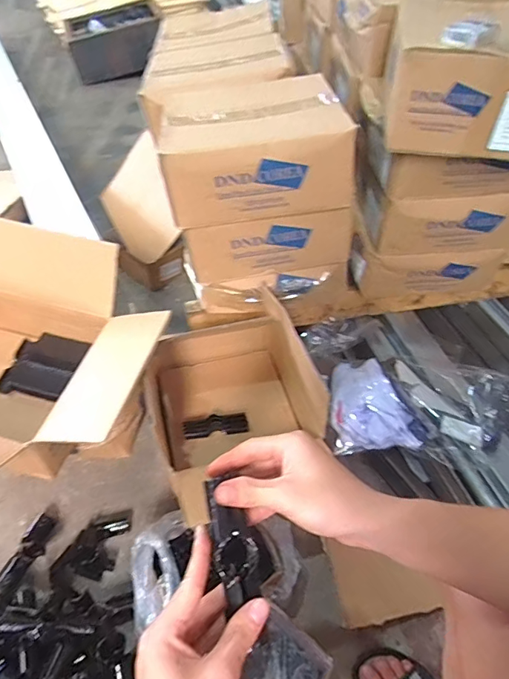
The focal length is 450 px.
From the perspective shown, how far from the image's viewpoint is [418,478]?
0.892 meters

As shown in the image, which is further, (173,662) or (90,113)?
(90,113)

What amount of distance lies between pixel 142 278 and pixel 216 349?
358mm

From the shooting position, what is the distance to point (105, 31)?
2.179m

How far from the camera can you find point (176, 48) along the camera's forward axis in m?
1.122

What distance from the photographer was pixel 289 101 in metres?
0.795

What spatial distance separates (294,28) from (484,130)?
0.891m

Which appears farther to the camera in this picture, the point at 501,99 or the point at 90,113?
the point at 90,113

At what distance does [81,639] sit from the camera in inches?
26.94

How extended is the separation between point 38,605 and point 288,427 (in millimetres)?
536

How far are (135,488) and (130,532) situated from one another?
8.9 cm

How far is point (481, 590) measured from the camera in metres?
0.367

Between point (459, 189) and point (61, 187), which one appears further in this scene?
point (61, 187)

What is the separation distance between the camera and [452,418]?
2.847ft

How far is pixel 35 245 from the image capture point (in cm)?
81.5

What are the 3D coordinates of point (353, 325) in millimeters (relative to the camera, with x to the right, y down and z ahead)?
(235, -34, 1080)

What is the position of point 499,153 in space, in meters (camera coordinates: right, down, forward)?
(0.376, -0.285, 0.696)

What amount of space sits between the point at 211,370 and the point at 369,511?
2.392ft

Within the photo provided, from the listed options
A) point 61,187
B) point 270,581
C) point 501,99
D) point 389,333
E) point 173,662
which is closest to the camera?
point 173,662

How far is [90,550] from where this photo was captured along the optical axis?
78.7 cm

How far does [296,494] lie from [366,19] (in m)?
0.896

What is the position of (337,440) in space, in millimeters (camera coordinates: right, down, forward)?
(168, 206, 924)

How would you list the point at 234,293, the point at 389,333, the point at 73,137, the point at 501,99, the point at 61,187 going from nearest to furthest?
the point at 501,99 → the point at 234,293 → the point at 389,333 → the point at 61,187 → the point at 73,137
